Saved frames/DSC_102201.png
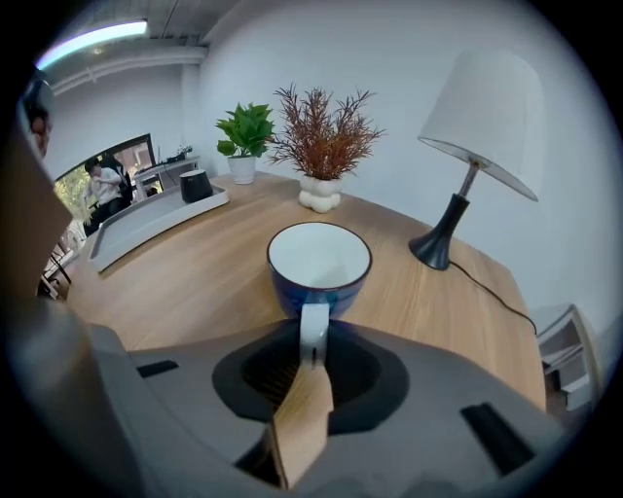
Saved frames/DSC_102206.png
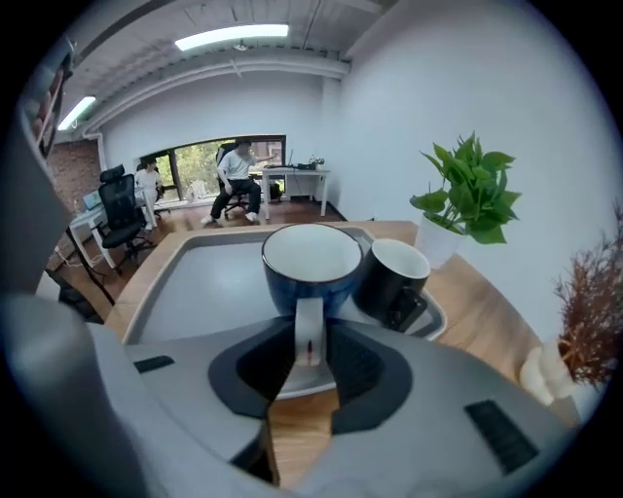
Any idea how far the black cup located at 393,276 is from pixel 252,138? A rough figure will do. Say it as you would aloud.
three thousand four hundred thirty-nine millimetres
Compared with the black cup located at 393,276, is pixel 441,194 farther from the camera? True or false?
true
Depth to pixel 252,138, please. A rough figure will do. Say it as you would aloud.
two thousand four hundred thirty-seven millimetres
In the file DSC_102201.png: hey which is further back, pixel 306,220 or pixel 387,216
pixel 387,216
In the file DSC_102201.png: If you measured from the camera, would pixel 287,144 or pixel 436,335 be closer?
pixel 436,335
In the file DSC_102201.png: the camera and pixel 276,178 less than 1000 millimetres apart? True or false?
true
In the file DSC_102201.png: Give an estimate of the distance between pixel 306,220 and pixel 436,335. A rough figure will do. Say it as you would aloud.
three hundred three millimetres
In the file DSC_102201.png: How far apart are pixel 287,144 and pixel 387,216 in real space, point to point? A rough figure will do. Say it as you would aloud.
three hundred twenty-one millimetres
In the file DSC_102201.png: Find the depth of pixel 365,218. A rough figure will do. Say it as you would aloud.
three hundred fifty-three millimetres
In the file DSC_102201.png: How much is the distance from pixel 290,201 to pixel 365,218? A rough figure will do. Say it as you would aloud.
two hundred seven millimetres
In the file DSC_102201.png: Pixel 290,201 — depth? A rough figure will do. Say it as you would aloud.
three hundred ninety-seven millimetres
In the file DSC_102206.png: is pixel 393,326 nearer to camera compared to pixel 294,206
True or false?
true
